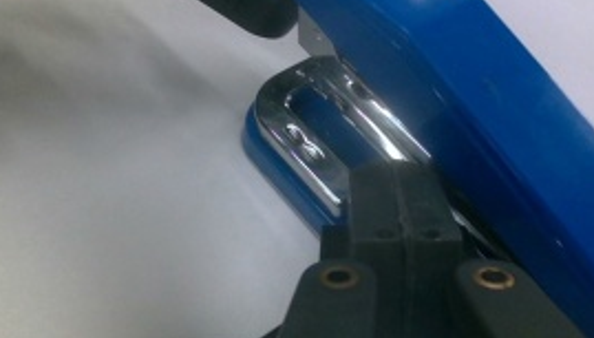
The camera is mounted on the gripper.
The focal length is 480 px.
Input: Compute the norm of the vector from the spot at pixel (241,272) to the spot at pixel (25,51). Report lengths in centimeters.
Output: Looks like 11.5 centimeters.
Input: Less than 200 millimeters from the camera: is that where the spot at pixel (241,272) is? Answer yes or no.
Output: Yes.
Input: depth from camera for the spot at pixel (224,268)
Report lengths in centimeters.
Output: Depth: 12.3 centimeters.
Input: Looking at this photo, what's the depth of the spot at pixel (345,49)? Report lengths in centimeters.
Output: Approximately 10.5 centimeters.
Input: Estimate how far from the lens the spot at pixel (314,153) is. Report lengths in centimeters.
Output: Roughly 12.3 centimeters from the viewpoint.
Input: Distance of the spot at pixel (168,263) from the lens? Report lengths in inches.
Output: Approximately 4.9 inches.
